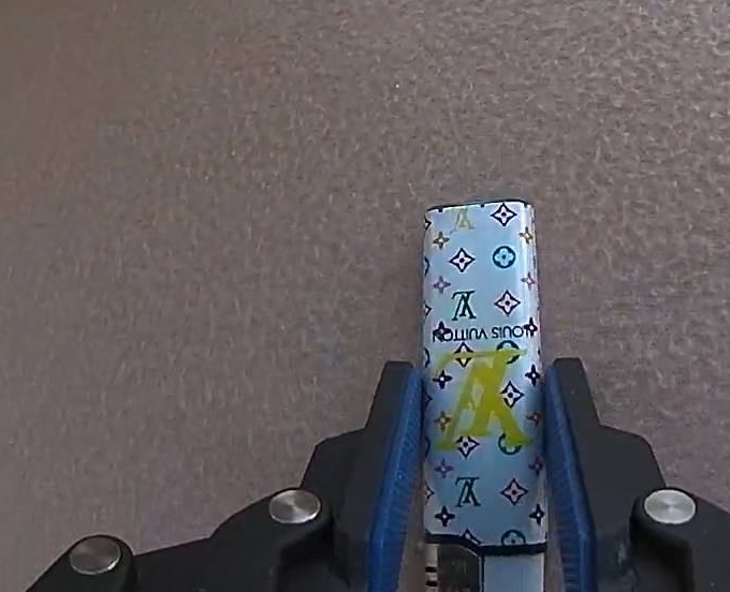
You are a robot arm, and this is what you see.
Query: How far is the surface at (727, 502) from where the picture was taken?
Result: about 108 millimetres
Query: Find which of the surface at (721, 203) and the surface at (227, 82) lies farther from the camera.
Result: the surface at (227, 82)
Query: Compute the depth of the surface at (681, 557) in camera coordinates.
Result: about 67 millimetres
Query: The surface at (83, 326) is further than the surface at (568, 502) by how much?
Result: about 85 millimetres
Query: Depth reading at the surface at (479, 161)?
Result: about 141 millimetres
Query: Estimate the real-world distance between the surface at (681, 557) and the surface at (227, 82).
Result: about 156 millimetres
